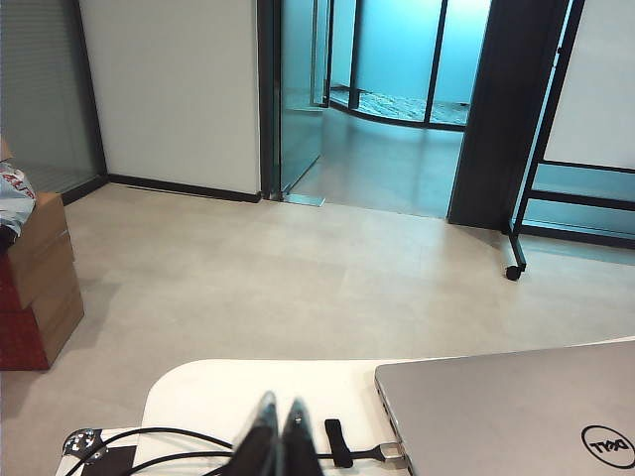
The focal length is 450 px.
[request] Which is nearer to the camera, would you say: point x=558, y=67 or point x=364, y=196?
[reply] point x=558, y=67
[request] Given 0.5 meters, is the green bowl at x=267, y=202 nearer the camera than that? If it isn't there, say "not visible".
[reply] not visible
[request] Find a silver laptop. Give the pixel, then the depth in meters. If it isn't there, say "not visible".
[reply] x=516, y=416, 0.38 meters
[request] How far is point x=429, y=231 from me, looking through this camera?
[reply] 2.37 meters
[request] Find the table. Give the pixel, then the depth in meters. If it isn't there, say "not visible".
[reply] x=208, y=397, 0.41 meters
